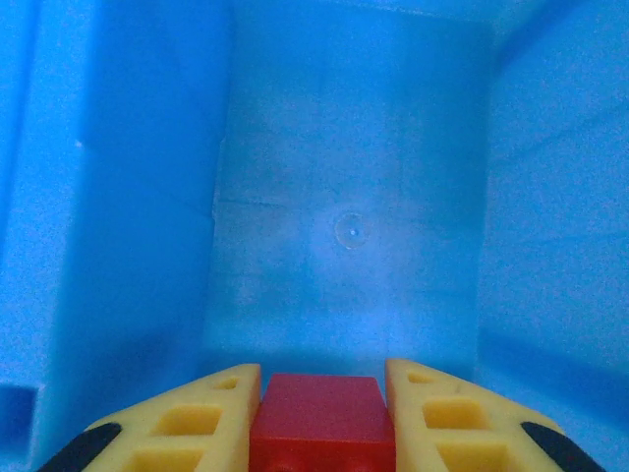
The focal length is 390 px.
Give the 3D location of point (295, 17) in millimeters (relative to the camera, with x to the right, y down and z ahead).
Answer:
(-10, -104, 181)

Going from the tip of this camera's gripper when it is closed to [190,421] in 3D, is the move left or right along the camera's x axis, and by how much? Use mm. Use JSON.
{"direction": "left", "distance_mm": 25}

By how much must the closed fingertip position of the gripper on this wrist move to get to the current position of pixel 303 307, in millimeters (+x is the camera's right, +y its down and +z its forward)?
(-7, -4, 80)

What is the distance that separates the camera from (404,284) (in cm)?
17.7

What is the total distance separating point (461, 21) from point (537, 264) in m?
0.123

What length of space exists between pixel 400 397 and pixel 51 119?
0.079m

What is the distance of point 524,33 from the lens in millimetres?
167

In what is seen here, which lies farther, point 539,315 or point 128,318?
point 539,315

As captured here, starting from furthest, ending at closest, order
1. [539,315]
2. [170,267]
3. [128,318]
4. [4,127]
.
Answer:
[539,315] > [170,267] > [128,318] > [4,127]

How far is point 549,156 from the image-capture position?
14.8 centimetres

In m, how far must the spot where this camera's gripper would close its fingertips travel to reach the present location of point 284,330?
0.080

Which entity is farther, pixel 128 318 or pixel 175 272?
pixel 175 272

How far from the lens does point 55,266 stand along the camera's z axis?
0.063 m

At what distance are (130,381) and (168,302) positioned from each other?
3.0cm

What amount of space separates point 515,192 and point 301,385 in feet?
0.423

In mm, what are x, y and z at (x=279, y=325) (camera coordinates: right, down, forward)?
(-16, 40, 172)

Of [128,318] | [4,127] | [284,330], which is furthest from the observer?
[284,330]

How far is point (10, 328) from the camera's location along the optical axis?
0.061m

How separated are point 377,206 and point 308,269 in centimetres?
4.4

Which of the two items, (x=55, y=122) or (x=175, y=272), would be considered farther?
(x=175, y=272)

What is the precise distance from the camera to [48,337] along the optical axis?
0.202ft

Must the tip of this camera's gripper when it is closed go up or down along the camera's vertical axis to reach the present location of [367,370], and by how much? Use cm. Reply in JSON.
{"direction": "down", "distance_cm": 2.5}

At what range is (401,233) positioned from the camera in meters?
0.179

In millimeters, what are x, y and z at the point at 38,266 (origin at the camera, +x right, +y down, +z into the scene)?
(-45, 5, 62)

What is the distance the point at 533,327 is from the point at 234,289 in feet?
0.406

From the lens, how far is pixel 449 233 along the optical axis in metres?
0.180

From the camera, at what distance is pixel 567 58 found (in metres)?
0.142
